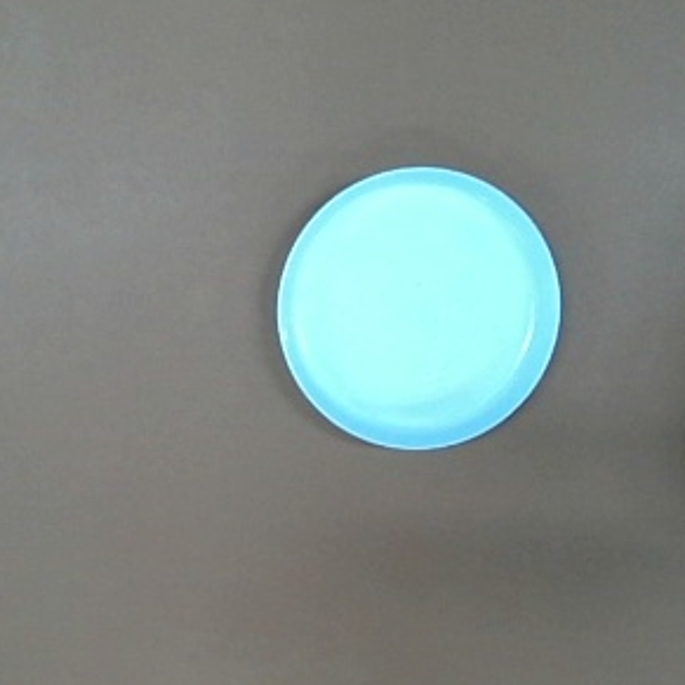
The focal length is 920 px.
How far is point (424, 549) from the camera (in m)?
0.647
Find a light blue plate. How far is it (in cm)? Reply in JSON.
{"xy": [420, 302], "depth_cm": 61.7}
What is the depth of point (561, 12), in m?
0.595
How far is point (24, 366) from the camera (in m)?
0.642
